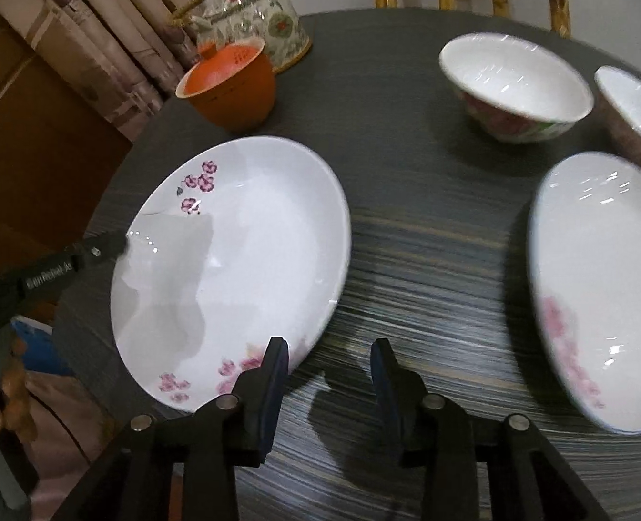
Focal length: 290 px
> How far does point (209, 338) lie from the point of view of this shot? Reply in plain English.
The distance between the lens and point (209, 338) is 169 mm.
> Point (206, 62) — depth? Reply in plain English.
By my estimate, point (206, 62) is 194 mm from the camera.
> Of point (331, 430) and point (360, 215), which sits deeper in the scene? Reply in plain English.
Between point (331, 430) and point (360, 215), the one lying at greater depth is point (360, 215).
> Guess how far point (239, 188) is from the lens. Reply in plain English.
The camera sees point (239, 188) at a depth of 205 mm.
> Depth difference? point (473, 158) vs. point (488, 345). Reply in plain English.
Taking point (488, 345) as the reference, point (473, 158) is farther away by 45 mm.
